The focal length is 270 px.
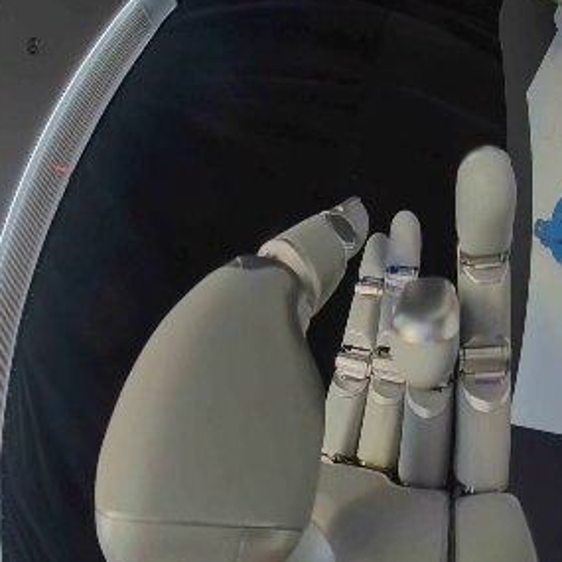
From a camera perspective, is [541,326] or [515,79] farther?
[515,79]

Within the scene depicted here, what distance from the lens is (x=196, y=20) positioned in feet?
3.71

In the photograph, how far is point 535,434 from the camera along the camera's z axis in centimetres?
14.8

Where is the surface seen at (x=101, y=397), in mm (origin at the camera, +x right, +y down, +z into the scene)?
(-550, 269, 686)

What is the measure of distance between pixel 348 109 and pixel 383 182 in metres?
0.21

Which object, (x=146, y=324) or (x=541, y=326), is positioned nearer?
(x=541, y=326)

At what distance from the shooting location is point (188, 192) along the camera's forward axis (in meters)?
0.76

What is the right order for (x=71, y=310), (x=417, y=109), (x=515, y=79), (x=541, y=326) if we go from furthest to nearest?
(x=71, y=310), (x=417, y=109), (x=515, y=79), (x=541, y=326)

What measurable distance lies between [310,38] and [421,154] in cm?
52.6

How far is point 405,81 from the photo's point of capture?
2.027 feet

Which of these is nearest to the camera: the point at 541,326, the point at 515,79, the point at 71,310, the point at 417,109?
the point at 541,326

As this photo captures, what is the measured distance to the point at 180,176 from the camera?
78.7 centimetres

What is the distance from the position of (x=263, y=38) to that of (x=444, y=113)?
68.3 cm

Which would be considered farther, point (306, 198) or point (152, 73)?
point (152, 73)

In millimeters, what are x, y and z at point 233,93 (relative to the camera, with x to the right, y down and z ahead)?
(-163, -499, 818)

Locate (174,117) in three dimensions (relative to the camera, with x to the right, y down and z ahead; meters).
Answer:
(-0.397, -0.485, 0.896)

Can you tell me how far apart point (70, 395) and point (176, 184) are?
0.67 meters

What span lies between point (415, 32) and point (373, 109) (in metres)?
0.35

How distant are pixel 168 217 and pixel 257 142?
1.012 feet

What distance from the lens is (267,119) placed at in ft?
2.40

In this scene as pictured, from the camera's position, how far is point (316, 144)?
654mm

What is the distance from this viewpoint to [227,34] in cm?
96.4

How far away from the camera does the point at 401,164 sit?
57.0 cm
